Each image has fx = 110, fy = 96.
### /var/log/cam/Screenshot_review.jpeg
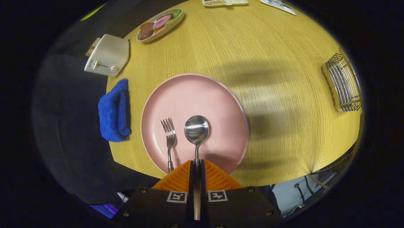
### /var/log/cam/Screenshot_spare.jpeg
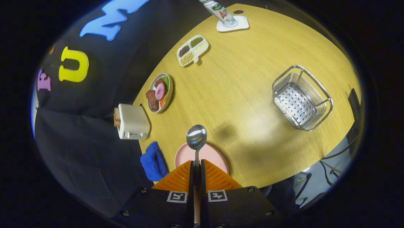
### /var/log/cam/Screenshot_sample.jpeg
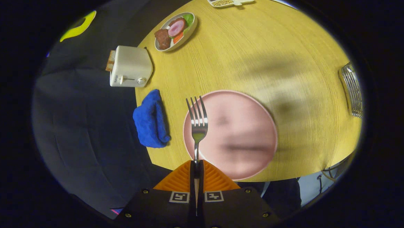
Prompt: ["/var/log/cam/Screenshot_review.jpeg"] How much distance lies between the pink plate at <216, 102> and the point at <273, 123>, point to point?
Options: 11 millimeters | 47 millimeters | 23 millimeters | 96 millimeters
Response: 96 millimeters

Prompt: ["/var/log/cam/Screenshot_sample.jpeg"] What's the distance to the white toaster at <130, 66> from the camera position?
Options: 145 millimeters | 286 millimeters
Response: 286 millimeters

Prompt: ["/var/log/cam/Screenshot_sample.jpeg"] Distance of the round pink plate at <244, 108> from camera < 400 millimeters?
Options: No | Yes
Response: Yes

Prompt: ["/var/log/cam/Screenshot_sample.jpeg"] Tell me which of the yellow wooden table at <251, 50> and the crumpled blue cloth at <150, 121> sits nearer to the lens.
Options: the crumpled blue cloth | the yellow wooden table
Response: the yellow wooden table

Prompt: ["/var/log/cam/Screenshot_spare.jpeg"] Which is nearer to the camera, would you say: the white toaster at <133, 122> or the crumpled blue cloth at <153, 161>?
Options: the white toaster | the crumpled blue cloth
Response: the crumpled blue cloth

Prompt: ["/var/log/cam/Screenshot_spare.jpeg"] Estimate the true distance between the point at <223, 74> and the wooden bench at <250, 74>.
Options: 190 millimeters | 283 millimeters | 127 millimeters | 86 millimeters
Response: 86 millimeters

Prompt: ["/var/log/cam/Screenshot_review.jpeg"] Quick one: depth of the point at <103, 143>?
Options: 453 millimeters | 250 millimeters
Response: 453 millimeters

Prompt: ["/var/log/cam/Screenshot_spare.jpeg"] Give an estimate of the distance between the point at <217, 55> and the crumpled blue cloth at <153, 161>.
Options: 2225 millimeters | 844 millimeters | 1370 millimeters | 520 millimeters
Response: 520 millimeters

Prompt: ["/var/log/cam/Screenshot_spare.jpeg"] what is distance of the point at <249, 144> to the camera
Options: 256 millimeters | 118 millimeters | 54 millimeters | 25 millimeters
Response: 256 millimeters

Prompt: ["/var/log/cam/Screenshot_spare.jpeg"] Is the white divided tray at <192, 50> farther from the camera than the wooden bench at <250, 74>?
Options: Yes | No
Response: Yes

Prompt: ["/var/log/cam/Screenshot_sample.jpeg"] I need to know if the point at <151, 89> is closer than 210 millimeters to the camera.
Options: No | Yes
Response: No

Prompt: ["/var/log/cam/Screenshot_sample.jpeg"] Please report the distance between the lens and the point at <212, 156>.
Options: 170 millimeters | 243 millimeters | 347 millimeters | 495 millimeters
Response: 243 millimeters

